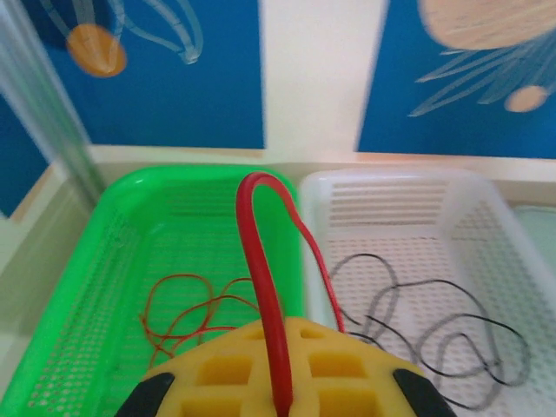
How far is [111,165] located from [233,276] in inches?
9.81

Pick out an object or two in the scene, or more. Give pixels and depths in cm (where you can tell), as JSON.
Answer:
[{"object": "white basket", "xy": [390, 178], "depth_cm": 47.7}, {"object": "red cable", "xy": [257, 261]}]

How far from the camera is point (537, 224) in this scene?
16.98 inches

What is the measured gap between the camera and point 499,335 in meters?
0.405

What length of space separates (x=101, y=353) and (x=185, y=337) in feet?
0.321

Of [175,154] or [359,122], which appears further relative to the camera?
[175,154]

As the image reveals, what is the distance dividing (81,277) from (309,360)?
39.0 centimetres

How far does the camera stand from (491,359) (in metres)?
0.401

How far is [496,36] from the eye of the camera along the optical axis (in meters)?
0.349

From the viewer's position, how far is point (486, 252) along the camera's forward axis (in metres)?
0.442

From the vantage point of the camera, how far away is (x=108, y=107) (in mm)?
436

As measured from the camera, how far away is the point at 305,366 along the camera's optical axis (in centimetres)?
6.6

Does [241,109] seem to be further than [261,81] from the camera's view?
Yes

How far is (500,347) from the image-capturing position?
400 mm

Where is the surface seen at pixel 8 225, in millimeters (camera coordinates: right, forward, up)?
(-312, 391, -20)

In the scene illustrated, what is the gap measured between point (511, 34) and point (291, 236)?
12.43 inches

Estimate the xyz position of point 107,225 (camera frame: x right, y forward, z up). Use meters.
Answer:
(-0.220, 0.436, -0.022)

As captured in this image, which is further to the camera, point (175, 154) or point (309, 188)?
point (175, 154)
